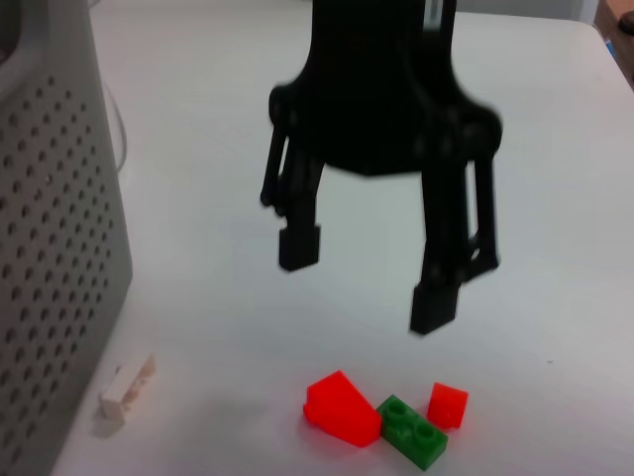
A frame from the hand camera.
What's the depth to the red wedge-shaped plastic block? Somewhere near 26.7 cm.
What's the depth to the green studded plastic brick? Somewhere near 26.2 cm.
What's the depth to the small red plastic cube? Somewhere near 27.3 cm.
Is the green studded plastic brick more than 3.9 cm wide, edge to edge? No
